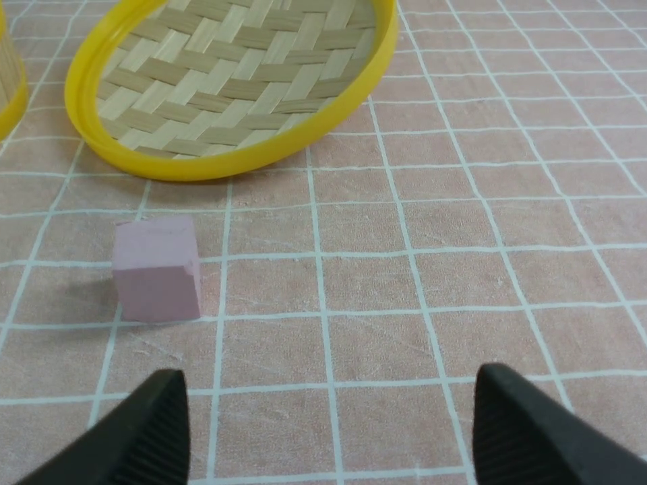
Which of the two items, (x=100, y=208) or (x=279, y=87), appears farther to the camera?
(x=279, y=87)

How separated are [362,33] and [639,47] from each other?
0.259 meters

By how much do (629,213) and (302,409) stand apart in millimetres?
221

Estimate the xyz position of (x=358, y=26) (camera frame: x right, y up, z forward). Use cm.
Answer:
(2.2, 13.8, 39.4)

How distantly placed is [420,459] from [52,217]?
235 mm

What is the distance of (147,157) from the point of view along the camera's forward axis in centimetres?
35.8

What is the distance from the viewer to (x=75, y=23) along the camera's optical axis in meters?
0.526

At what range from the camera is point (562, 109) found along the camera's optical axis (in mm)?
432

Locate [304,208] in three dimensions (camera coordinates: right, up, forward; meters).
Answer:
(-0.011, 0.019, 0.348)

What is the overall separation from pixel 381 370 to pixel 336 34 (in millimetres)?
234

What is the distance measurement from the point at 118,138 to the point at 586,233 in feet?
0.927

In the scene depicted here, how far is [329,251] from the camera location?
12.69 inches

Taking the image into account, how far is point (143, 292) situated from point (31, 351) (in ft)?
0.186

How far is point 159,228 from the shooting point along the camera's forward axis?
0.279 meters

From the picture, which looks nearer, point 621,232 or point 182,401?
point 182,401

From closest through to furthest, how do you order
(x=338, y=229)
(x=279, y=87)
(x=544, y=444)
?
(x=544, y=444) → (x=338, y=229) → (x=279, y=87)

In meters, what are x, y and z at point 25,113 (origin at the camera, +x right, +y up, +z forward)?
(-0.206, 0.090, 0.422)

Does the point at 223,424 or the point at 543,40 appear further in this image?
the point at 543,40

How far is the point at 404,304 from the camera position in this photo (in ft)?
0.967

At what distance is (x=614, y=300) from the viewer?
0.298 metres

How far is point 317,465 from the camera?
233 millimetres

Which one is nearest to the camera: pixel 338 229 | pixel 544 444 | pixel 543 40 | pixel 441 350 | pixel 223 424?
pixel 544 444

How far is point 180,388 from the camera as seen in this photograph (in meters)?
0.110
